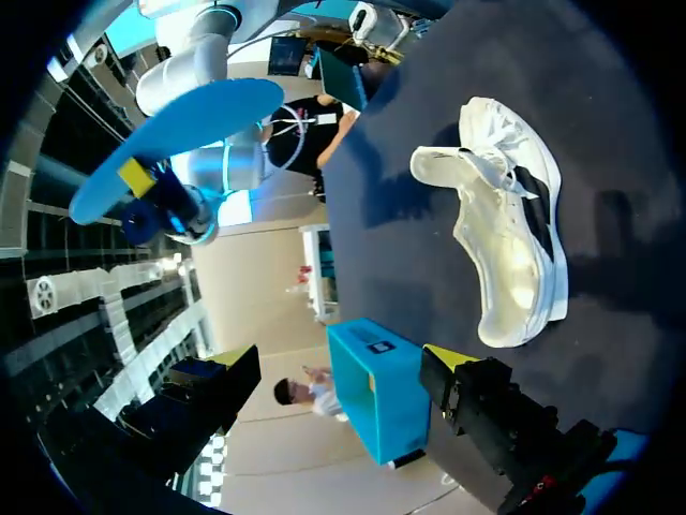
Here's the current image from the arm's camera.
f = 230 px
Find how much deeper the surface at [157, 330] is than the shoe at [504, 236] in this image. Roughly is fine.

358 centimetres.

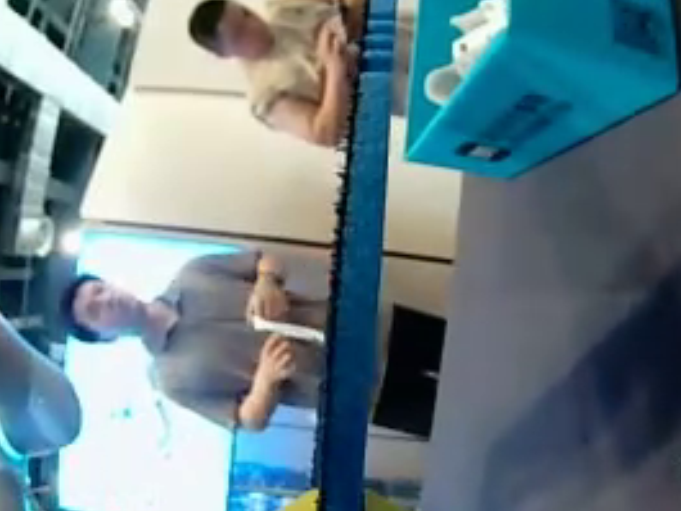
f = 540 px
Find how much deeper the surface at [145, 124] is than the surface at [548, 478] in this image. Roughly is fine.

161 centimetres.

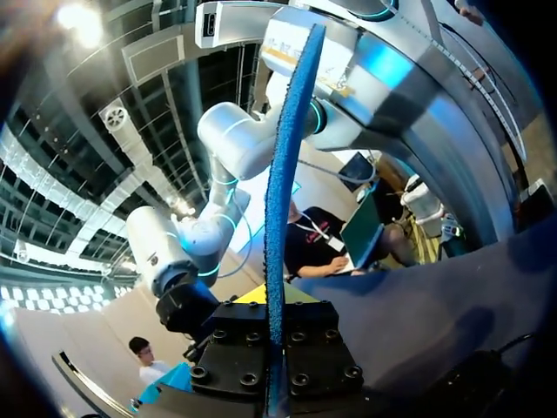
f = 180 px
Find how much deeper the surface at [296, 217] is than the surface at [388, 240] in this image. Roughly is fine.

48 centimetres.

